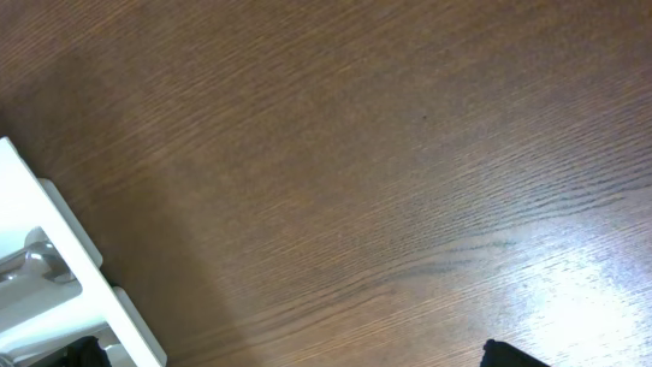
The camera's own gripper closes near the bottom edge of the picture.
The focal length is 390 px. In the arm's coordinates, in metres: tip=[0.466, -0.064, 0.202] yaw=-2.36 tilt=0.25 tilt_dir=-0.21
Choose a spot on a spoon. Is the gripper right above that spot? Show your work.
Spoon: at (36, 260)
Where the gripper would land: (331, 201)
Gap right in the picture ≈ -0.259 m
Gap up in the picture ≈ -0.060 m
Picture right, in the arm's axes = (cos(yaw), sin(yaw)) = (cos(-2.36), sin(-2.36)) = (-0.710, -0.704)
Picture up, in the arm's axes = (-sin(yaw), cos(yaw)) = (0.704, -0.710)
Move = gap right * picture right + gap up * picture up = -0.259 * (-0.710, -0.704) + (-0.060) * (0.704, -0.710) = (0.142, 0.225) m
Goal = tip + move = (0.466, -0.064) + (0.142, 0.225) = (0.608, 0.161) m
Distance to move = sqrt(0.142^2 + 0.225^2) = 0.266 m
Lined up (within 0.02 m)? 0.266 >= 0.02, so no
